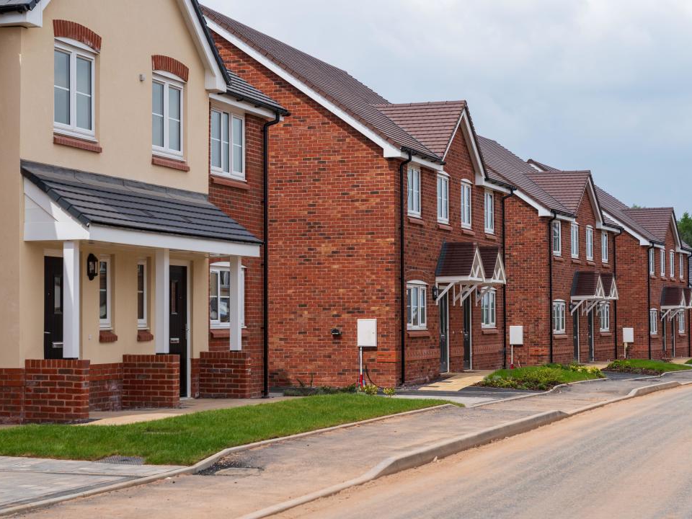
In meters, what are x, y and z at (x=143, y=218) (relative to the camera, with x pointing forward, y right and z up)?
(16.56, -3.16, 0.65)

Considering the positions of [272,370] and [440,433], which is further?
[272,370]

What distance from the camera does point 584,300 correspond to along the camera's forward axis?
4255 cm

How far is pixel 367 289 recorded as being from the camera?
25.7m

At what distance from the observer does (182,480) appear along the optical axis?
10977 mm

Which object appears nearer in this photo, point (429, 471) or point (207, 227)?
point (429, 471)

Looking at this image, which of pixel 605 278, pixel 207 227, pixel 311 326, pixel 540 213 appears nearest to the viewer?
pixel 207 227

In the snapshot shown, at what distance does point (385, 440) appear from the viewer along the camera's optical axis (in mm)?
14279

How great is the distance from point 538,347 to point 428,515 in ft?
97.3

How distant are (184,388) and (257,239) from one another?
3.11 meters

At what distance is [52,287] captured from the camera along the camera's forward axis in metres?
16.1

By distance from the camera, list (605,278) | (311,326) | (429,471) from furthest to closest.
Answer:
(605,278)
(311,326)
(429,471)

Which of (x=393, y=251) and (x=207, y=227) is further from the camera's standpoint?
(x=393, y=251)

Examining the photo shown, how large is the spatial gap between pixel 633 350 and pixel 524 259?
14.1 meters

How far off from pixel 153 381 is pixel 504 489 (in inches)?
325

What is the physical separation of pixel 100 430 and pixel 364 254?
43.1 feet

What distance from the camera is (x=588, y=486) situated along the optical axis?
428 inches

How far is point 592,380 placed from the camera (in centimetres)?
2887

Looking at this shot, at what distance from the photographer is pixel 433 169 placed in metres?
28.2

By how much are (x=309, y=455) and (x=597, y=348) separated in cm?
3451

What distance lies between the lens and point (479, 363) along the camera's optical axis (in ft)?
108

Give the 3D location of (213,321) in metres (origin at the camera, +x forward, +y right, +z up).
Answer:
(21.78, -2.73, -1.28)

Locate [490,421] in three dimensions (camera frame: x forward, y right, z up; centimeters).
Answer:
(1694, 231, -258)
